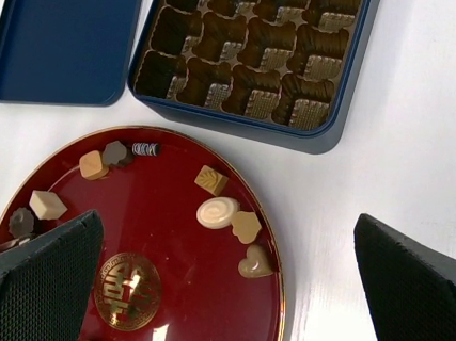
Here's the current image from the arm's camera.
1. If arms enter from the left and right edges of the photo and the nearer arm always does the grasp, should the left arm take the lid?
Yes
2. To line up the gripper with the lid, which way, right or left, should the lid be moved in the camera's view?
Right
